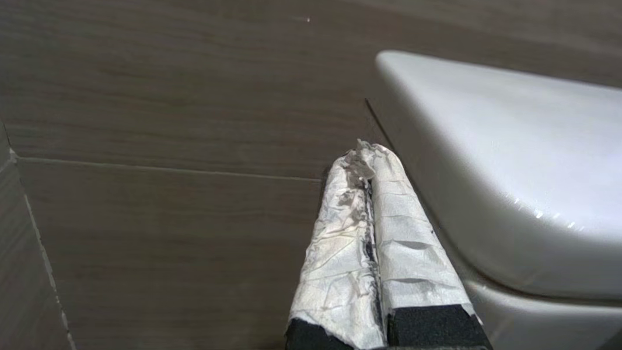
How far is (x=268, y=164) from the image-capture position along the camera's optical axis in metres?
0.405

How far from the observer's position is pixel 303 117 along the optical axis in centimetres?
37.7

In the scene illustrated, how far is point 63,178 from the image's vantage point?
0.385m

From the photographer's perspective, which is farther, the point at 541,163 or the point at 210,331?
the point at 210,331

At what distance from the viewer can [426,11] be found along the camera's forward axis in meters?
0.335

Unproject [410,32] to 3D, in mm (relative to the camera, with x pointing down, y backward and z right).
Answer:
(-129, -343, 91)

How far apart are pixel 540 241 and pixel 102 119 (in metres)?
0.364

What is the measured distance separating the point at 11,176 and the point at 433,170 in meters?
0.405

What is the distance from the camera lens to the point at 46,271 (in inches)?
17.78

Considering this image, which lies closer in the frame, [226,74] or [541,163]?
[541,163]

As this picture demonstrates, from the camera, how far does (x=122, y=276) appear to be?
0.474 m

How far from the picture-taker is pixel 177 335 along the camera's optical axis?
552 millimetres

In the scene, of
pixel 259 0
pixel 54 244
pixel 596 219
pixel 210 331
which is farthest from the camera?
pixel 210 331

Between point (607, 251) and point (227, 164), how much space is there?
1.137ft

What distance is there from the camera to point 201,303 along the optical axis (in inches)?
20.61

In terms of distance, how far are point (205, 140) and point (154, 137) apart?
0.047m

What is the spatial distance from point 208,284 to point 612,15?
54.2 cm

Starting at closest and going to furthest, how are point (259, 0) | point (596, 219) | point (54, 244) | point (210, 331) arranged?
point (596, 219) < point (259, 0) < point (54, 244) < point (210, 331)

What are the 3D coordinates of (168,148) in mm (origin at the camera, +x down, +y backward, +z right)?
(-26, -378, -137)

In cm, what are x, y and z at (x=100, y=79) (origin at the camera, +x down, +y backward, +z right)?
(-8.2, -33.3, -17.8)

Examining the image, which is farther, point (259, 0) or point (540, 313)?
point (259, 0)

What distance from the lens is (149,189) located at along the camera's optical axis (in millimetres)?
405

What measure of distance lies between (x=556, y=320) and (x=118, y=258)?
0.463 m
